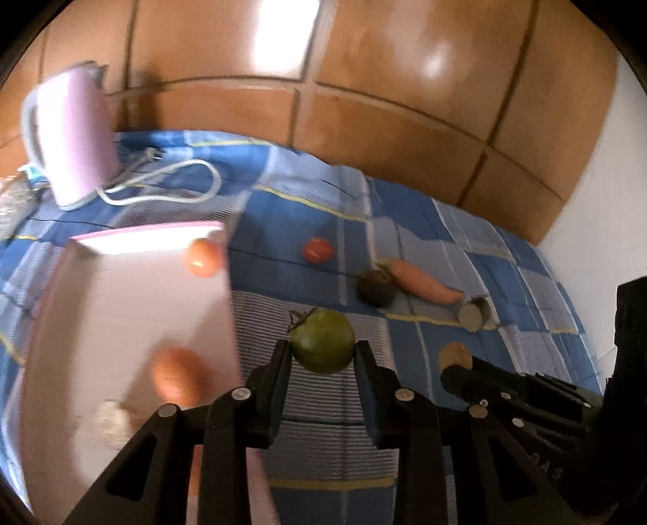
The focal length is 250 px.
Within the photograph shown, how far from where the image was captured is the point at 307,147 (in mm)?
417

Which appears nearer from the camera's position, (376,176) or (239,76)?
(239,76)

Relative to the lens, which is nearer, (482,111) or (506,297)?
(506,297)

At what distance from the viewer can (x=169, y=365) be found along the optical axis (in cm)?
12.0

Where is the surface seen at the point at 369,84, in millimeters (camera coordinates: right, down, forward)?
(83, -337, 320)

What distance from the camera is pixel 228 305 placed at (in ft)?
0.544

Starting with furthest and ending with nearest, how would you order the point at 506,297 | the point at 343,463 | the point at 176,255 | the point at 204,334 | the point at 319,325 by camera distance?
the point at 506,297, the point at 176,255, the point at 204,334, the point at 343,463, the point at 319,325

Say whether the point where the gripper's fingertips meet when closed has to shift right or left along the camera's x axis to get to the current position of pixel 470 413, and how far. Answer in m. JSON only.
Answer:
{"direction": "right", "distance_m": 0.050}

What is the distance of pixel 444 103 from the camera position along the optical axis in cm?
32.9

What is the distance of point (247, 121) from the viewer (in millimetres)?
370

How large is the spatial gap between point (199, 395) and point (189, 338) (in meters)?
0.056

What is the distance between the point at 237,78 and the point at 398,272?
41.6 centimetres

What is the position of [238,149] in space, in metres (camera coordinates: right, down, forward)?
(-0.147, -0.235, 0.378)

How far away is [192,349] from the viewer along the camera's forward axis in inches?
6.45

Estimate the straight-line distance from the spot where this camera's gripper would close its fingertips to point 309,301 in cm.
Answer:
9.9

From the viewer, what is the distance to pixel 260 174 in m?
0.368

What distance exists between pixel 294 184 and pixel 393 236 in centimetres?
15.2

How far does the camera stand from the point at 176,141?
1.178ft

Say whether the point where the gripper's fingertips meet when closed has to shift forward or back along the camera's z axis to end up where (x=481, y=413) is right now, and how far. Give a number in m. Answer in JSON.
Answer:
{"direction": "back", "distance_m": 0.068}

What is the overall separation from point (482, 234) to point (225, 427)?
1.704 ft

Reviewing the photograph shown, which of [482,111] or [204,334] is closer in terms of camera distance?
[204,334]

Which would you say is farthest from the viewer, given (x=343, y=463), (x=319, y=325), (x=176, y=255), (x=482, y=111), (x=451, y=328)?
(x=482, y=111)

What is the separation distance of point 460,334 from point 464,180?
38.1 centimetres

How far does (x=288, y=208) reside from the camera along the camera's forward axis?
307 mm

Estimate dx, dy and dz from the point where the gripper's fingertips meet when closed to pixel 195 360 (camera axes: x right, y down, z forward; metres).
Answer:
(-0.075, 0.013, 0.000)

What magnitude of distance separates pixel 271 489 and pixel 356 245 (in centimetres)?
26.9

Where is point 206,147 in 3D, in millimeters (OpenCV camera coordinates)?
(-213, -249, 376)
